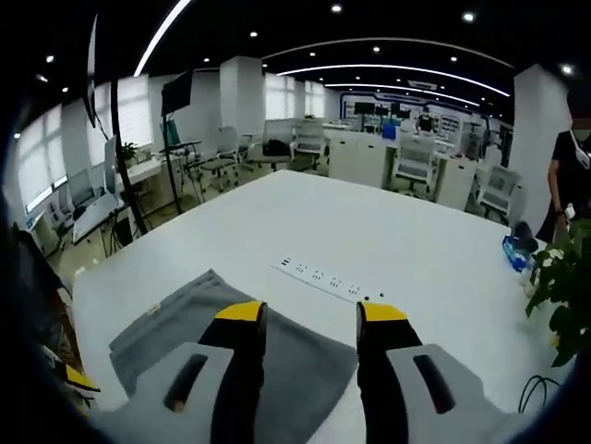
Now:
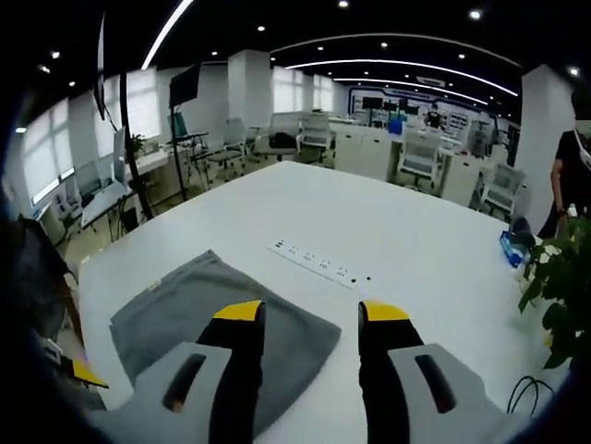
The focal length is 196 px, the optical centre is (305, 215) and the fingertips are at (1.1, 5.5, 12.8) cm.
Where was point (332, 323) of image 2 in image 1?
[349, 345]
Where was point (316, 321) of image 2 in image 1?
[332, 344]
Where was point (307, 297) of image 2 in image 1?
[319, 319]
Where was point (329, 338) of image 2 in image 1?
[347, 362]
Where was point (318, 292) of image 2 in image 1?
[330, 313]
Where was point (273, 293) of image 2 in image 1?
[284, 317]
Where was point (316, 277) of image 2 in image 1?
[326, 296]
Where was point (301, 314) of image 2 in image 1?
[316, 339]
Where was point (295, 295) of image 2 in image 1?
[307, 318]
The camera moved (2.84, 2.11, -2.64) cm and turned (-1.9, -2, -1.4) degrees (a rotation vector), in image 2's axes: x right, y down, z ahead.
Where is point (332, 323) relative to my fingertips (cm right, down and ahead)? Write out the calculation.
In image 1: (349, 345)
Lens distortion: too large to triangulate
Depth by eye ≈ 27.8 cm
Right of the camera ≈ 4.3 cm
Down from the camera ≈ 17.3 cm
Offset = (right, down, depth) − fingertips = (4.3, 17.3, 27.8) − (1.1, 5.5, 12.8) = (3.2, 11.8, 15.0) cm
If I closed now, would that point be between the fingertips? no
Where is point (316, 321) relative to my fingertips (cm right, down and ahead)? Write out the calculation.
In image 1: (332, 344)
Lens distortion: too large to triangulate
Depth by eye ≈ 28.0 cm
Right of the camera ≈ 1.7 cm
Down from the camera ≈ 17.0 cm
Offset = (right, down, depth) − fingertips = (1.7, 17.0, 28.0) − (1.1, 5.5, 12.8) = (0.6, 11.5, 15.2) cm
If I closed now, would that point be between the fingertips? no
